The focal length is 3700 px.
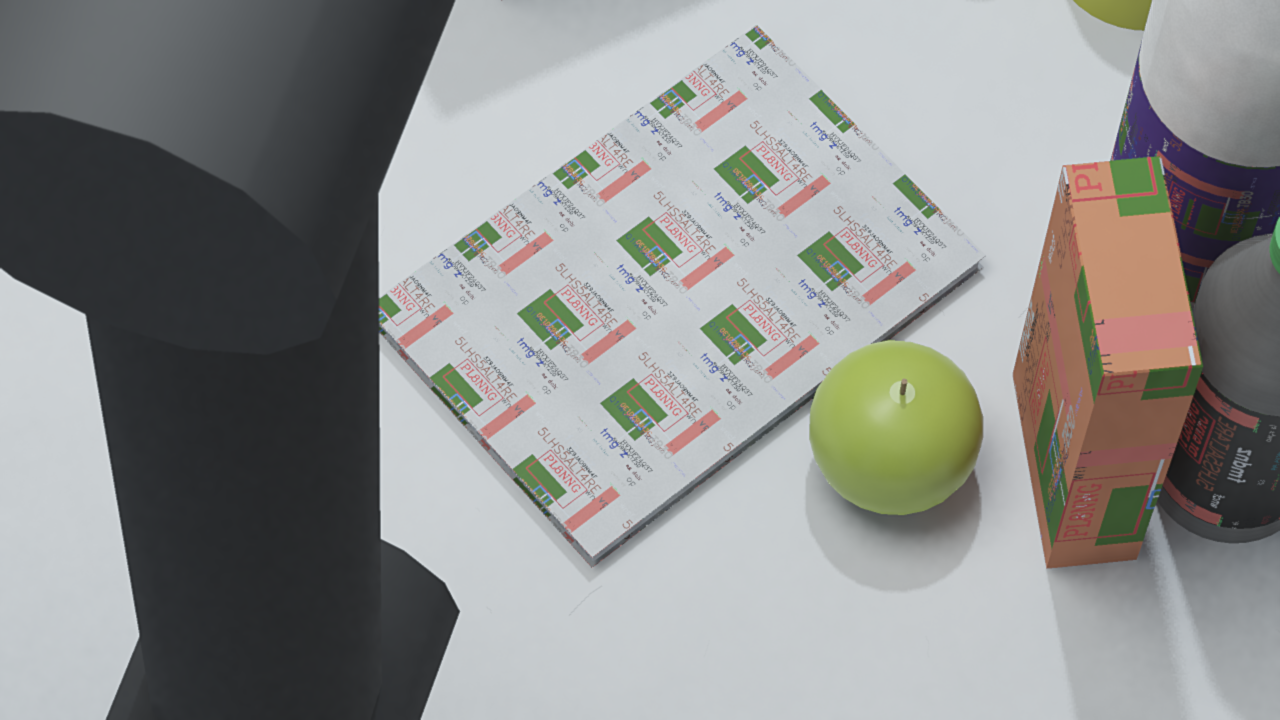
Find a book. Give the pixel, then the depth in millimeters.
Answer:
(673,292), 1546 millimeters

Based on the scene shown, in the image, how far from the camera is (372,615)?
1.18 metres

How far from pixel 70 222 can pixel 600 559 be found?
0.67m

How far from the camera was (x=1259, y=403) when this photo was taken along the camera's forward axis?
1398 mm

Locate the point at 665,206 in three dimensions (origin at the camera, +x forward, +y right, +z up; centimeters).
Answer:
(156.4, 1.1, 6.5)

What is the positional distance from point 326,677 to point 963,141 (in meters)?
0.52

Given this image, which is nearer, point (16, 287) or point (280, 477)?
point (280, 477)

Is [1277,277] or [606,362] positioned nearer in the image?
[1277,277]

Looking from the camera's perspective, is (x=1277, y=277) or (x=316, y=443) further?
(x=1277, y=277)

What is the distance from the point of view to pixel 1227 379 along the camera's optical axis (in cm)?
139.6

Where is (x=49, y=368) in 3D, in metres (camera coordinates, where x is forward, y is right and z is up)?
(1.539, -0.246, -0.004)

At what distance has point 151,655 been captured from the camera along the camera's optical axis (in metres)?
1.19

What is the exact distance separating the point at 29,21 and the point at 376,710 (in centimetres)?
48.0

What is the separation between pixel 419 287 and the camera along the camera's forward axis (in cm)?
154.5

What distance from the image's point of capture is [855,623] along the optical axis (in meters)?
1.49

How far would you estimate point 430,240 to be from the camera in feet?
5.15

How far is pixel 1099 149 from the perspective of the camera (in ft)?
5.23

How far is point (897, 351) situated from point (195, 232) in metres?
0.68
